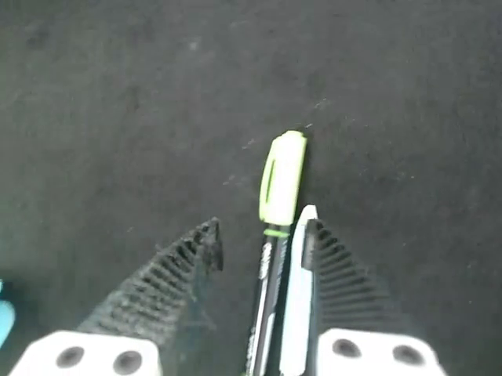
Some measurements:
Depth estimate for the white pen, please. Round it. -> 7 in.
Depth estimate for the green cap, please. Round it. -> 6 in.
